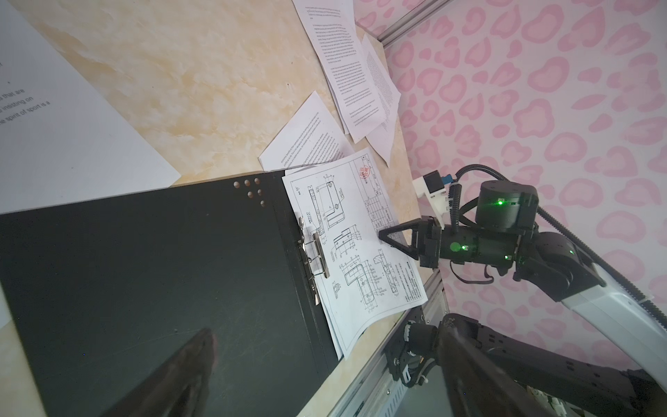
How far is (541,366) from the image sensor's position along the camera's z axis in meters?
0.38

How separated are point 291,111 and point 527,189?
0.37m

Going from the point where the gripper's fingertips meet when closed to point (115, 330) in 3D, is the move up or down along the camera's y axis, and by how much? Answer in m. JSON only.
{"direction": "down", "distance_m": 0.046}

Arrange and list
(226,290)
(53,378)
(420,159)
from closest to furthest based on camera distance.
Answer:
(53,378) → (226,290) → (420,159)

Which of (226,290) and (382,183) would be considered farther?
(382,183)

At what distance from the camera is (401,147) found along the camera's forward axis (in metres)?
0.72

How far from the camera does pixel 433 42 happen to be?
2.285ft

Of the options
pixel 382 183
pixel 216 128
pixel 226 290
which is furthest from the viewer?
pixel 382 183

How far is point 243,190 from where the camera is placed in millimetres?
302

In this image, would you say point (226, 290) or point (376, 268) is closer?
point (226, 290)

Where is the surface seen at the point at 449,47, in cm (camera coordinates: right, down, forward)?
(35.8, -43.4, 67.4)

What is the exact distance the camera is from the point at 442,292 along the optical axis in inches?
30.69

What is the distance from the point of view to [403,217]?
2.142ft

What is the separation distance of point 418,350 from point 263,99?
55.6cm

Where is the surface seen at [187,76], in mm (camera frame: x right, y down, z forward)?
(-165, -146, 278)

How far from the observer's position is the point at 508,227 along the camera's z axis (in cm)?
34.1

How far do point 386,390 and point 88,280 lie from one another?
0.51 metres

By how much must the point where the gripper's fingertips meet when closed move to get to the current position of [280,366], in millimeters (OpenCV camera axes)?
(-59, 141, 210)

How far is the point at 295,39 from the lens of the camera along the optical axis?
0.43m

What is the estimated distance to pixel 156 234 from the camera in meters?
0.23

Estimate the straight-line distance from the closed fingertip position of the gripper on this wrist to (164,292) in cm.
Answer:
20.5

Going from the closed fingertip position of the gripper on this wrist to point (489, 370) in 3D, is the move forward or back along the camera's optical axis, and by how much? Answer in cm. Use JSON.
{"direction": "back", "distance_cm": 2.5}

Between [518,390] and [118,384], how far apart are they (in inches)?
10.84

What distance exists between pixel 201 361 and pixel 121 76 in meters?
0.28

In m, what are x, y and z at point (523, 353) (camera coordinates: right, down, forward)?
(0.344, 0.236, 0.406)

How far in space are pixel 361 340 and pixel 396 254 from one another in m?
0.18
